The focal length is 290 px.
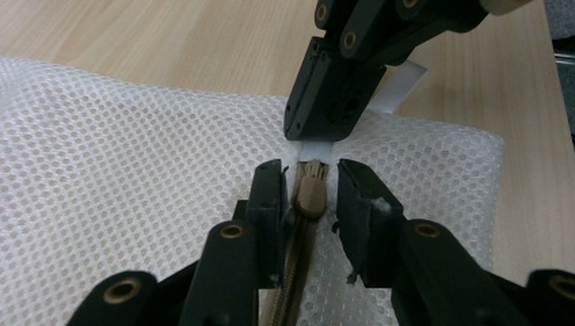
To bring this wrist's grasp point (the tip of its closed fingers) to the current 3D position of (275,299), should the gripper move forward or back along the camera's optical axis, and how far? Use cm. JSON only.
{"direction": "back", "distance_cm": 2.6}

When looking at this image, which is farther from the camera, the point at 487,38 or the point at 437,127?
the point at 487,38

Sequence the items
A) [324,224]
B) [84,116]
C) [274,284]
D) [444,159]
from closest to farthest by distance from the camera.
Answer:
1. [274,284]
2. [324,224]
3. [444,159]
4. [84,116]

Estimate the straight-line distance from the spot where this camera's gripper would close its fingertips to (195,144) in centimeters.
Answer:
5.6

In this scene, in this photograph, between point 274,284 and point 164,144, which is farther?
point 164,144

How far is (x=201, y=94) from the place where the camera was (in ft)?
0.458

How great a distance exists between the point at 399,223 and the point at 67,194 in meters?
0.130

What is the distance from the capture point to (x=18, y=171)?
0.409 ft

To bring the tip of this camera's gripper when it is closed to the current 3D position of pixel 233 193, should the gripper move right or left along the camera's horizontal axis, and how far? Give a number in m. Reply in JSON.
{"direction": "left", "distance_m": 0.029}

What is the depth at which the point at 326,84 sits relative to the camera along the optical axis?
97 mm

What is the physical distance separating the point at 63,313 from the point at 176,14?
165 mm

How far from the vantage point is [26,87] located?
14.3 centimetres

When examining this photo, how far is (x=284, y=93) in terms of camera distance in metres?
0.149

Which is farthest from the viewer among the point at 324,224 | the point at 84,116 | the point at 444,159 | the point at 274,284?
the point at 84,116

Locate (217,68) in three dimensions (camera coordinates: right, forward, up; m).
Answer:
(-0.037, 0.159, 0.051)

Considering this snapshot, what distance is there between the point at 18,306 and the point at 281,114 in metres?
0.121

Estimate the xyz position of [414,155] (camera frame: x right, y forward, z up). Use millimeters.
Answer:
(50, 114, 3)

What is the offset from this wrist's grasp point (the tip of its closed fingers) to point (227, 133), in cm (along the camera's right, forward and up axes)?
(-3.7, 1.7, 1.9)

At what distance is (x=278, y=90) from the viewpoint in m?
0.150

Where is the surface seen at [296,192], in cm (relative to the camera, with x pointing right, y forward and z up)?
(0.3, 9.8, -1.0)

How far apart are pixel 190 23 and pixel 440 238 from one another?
0.177 m

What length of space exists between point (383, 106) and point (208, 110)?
78 mm

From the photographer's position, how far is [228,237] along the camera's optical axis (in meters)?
0.066

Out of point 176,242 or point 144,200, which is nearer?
point 176,242

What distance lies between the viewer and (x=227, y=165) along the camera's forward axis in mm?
121

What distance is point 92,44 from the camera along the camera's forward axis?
0.172 metres

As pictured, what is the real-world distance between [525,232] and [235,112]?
126 millimetres
